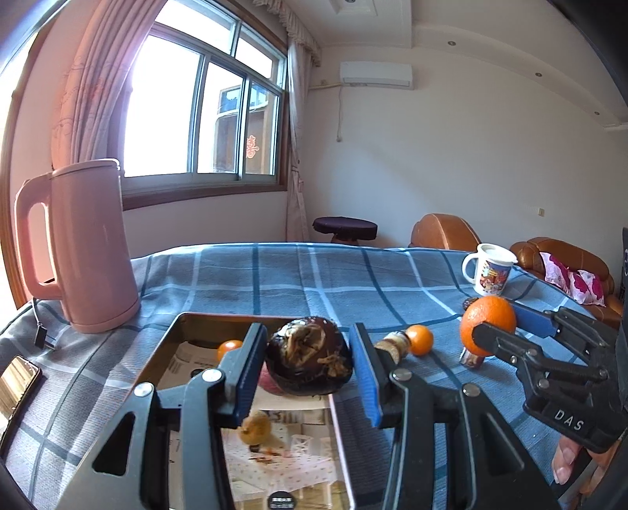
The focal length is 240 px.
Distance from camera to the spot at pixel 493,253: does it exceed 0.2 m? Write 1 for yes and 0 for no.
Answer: 1
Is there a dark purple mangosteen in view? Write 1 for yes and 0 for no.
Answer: 1
